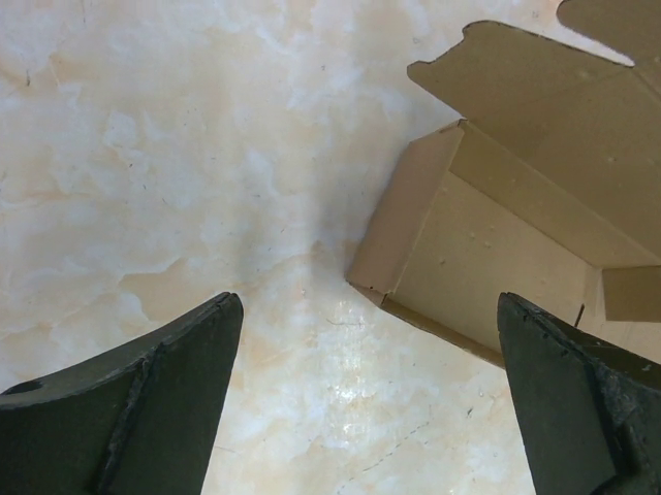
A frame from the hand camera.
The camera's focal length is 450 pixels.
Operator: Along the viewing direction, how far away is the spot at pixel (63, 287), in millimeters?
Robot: 211 mm from the camera.
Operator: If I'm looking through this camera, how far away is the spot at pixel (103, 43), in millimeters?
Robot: The spot at pixel (103, 43) sits about 214 mm away.
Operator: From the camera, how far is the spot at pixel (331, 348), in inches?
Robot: 9.9 in, roughly.
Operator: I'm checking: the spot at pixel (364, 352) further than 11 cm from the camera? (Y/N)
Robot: Y.
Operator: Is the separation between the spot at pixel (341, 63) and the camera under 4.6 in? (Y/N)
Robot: N.
